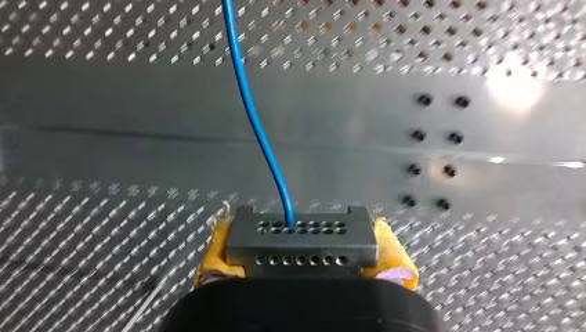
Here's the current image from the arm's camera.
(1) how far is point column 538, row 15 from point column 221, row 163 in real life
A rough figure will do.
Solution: 11 inches
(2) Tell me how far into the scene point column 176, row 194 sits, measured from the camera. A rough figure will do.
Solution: 16 inches
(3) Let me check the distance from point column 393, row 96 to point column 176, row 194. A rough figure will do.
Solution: 9 inches
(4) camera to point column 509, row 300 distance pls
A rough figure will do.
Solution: 16 inches
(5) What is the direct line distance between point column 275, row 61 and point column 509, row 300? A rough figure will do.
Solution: 12 inches
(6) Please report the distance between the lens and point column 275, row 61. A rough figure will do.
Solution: 14 inches
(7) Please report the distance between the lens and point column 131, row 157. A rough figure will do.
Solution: 16 inches
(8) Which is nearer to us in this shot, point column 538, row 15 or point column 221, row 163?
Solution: Point column 538, row 15
